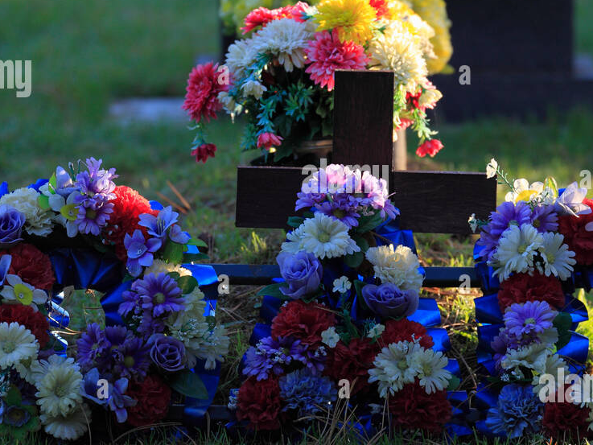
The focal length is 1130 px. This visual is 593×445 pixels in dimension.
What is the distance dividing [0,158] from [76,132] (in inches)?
26.2

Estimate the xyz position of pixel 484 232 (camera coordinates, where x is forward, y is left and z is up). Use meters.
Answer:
(3.67, -0.61, -0.03)

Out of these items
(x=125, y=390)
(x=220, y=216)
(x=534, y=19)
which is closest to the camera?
(x=125, y=390)

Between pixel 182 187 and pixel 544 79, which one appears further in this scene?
pixel 544 79

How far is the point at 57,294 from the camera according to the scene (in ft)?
12.4

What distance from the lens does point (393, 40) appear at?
13.1 ft

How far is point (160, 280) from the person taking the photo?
3.51m

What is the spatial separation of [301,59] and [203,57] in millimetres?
4153

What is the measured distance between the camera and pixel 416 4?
5.46 m

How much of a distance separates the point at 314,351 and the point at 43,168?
3.68m

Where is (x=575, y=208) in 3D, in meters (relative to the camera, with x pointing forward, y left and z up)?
(3.62, -0.90, 0.04)

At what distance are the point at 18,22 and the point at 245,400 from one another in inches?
279

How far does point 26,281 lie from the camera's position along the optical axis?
11.7ft

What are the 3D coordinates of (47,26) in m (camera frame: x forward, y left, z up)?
(9.92, 2.16, 1.71)

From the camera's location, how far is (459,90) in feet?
25.6

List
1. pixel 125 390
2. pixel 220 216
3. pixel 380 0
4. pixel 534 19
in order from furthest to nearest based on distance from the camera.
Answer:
1. pixel 534 19
2. pixel 220 216
3. pixel 380 0
4. pixel 125 390

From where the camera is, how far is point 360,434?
3.57 meters

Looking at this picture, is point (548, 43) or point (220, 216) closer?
point (220, 216)

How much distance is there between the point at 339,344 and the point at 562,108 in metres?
4.67

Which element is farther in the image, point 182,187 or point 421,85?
point 182,187

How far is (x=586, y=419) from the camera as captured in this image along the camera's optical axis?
138 inches

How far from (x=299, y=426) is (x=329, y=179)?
79 cm

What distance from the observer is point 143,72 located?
29.2ft
